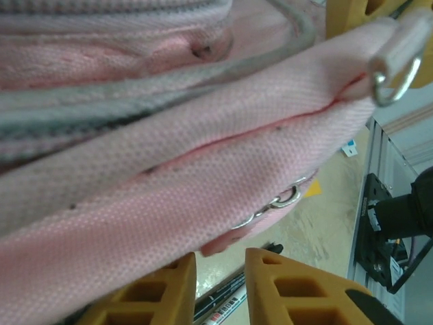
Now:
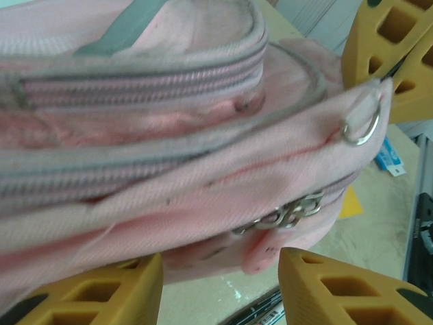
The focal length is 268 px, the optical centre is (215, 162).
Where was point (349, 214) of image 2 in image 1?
[309, 194]
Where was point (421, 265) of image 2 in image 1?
[366, 241]
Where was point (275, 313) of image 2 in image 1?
[235, 299]
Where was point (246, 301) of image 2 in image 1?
[204, 289]
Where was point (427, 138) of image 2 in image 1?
[375, 121]
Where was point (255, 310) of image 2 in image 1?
[214, 298]
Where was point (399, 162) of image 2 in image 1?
[352, 143]
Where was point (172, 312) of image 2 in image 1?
hidden
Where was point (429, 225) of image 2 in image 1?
[375, 204]
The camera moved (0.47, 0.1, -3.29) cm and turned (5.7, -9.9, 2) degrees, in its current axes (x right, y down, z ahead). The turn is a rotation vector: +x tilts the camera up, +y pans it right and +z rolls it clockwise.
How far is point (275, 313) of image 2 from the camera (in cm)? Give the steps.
In image 1: (235, 299)
Lens distortion: small
Without the rotation = (235, 299) rotated by (-5.7, 9.9, -2) degrees = (291, 338)
Parallax in y = 338 - 313 = 25 px
Pixels from centre = 338 - 162 = 176 px
Depth = (focal length * move down - pixels from centre * move ahead) / parallax = (268 * 0.1 - 176 * (-3.29)) / 25 = (26.8 - (-579.04)) / 25 = 605.84 / 25 = 24.2 cm
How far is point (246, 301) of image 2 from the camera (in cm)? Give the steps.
In image 1: (204, 289)
Lens distortion: small
Without the rotation = (204, 289) rotated by (-5.7, 9.9, -2) degrees = (256, 324)
Parallax in y = 324 - 301 = 23 px
Pixels from centre = 324 - 162 = 162 px
Depth = (focal length * move down - pixels from centre * move ahead) / parallax = (268 * 0.1 - 162 * (-3.29)) / 23 = (26.8 - (-532.98)) / 23 = 559.78 / 23 = 24.3 cm
